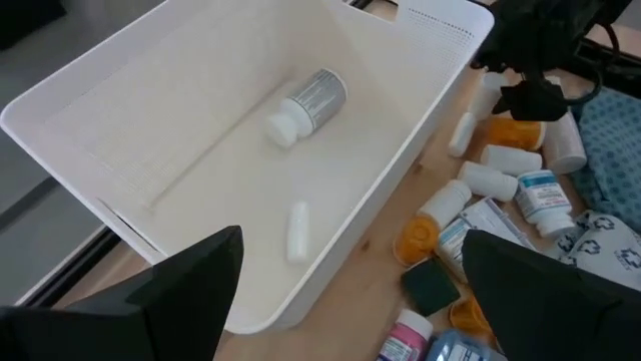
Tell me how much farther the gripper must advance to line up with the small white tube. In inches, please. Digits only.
11.0
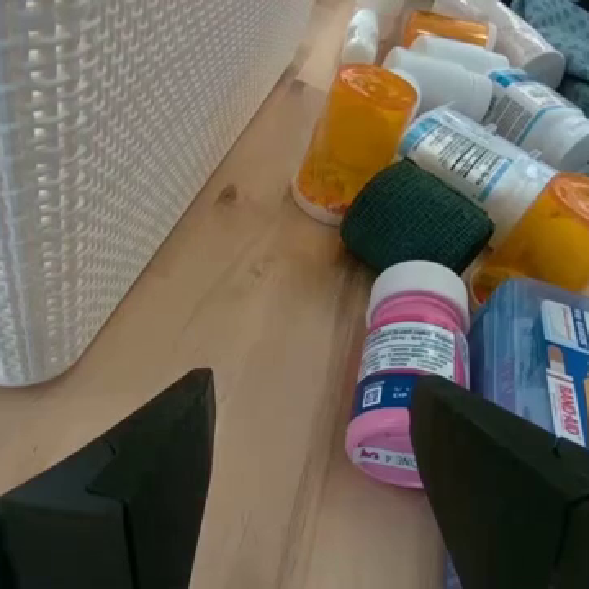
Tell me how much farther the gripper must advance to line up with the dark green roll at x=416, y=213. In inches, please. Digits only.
5.2
